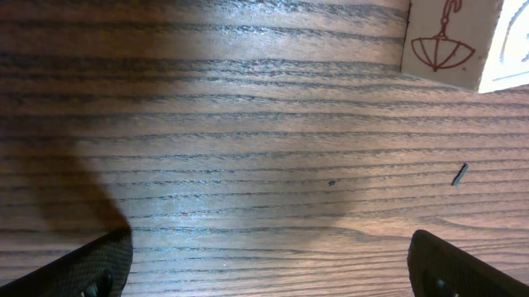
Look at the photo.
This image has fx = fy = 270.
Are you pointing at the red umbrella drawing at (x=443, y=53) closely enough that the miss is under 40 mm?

No

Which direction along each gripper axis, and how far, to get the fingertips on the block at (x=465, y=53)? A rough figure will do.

Right: 6 cm, up: 6 cm, forward: 1 cm

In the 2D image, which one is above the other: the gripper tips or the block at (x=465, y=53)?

The block at (x=465, y=53)

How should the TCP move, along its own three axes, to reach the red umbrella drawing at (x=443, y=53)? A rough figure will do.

Right: 5 cm, up: 6 cm, forward: 2 cm

